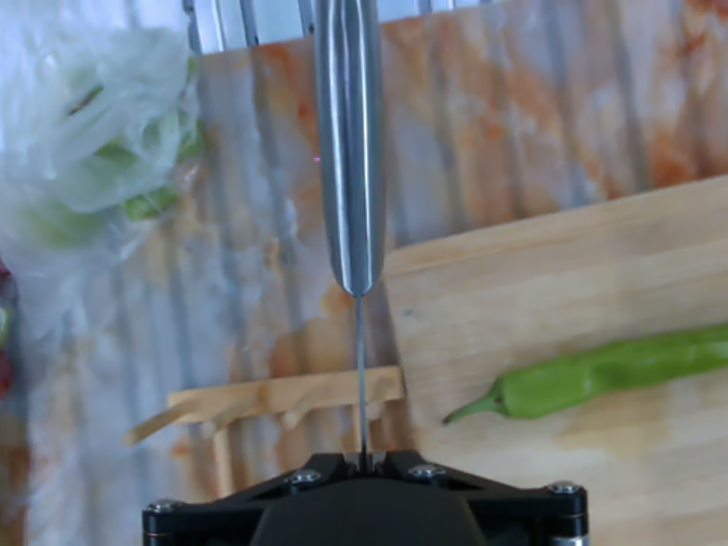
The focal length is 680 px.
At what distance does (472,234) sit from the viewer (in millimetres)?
445

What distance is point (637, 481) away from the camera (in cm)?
43.1

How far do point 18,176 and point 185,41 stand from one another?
15.6cm

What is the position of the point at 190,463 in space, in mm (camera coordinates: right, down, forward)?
(-121, 132, 477)

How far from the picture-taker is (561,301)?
17.23 inches

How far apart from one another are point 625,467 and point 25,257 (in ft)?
1.280

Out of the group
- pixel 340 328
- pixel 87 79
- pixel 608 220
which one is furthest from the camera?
pixel 340 328

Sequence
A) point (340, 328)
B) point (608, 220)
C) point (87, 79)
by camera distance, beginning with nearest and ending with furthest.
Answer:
1. point (87, 79)
2. point (608, 220)
3. point (340, 328)

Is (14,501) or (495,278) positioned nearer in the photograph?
(495,278)

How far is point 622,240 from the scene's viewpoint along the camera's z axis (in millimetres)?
435

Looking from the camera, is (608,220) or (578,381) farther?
(608,220)

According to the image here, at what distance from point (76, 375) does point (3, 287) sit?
0.253 feet

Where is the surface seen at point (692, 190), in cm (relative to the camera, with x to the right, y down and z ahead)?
(20.7, -5.2, 43.2)

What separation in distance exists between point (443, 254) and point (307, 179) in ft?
0.355

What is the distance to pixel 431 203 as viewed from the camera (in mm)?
464

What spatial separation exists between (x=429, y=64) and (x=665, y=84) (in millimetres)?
154

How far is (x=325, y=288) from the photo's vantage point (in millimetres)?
469

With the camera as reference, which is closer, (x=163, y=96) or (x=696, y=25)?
(x=163, y=96)

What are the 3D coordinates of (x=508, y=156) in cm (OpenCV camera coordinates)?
(9.7, -7.8, 45.9)

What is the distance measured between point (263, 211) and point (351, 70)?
0.332 m

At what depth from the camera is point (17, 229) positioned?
0.394 m

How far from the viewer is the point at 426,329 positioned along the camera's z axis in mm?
446

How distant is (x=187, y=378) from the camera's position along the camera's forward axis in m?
0.478
